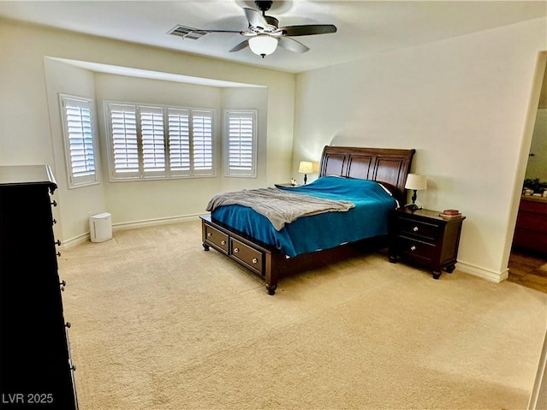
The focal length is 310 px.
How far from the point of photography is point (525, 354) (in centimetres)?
225

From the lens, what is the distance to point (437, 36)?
3582mm

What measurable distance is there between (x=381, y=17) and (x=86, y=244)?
4.68 metres

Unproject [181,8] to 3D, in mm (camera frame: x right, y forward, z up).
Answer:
(-904, 3004, 1918)

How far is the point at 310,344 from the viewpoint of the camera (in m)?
2.32

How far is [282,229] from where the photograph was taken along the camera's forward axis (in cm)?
300

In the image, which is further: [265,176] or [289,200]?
[265,176]

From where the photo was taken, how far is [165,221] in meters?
5.65

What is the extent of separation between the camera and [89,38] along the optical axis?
386cm

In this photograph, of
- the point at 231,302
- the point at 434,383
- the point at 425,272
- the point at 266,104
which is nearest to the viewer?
the point at 434,383

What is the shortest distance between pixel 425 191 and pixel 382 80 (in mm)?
1699

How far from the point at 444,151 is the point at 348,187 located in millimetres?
1256

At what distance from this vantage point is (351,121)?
4923 millimetres

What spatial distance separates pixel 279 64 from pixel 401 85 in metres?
2.05

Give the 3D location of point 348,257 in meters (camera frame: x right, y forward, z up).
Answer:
(0.94, 3.82, -0.65)

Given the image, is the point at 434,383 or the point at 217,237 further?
the point at 217,237

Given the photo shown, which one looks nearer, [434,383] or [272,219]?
[434,383]

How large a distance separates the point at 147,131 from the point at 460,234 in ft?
16.0

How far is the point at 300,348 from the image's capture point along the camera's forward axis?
2.27 metres

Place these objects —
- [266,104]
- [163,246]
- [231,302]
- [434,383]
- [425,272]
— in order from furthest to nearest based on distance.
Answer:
[266,104]
[163,246]
[425,272]
[231,302]
[434,383]

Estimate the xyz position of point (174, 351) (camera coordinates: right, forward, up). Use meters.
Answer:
(-0.72, 2.22, -1.06)

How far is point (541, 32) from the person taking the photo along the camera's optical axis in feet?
9.76

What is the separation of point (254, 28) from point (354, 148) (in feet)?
8.32
